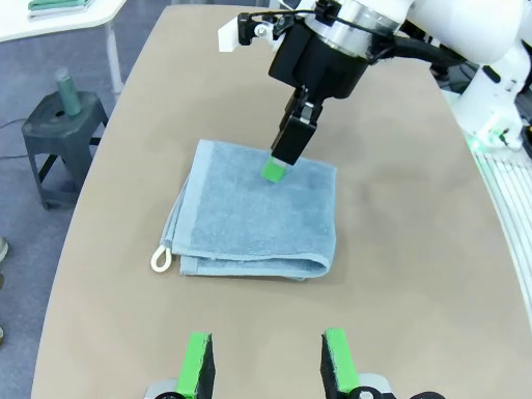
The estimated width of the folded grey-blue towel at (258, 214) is twenty centimetres.
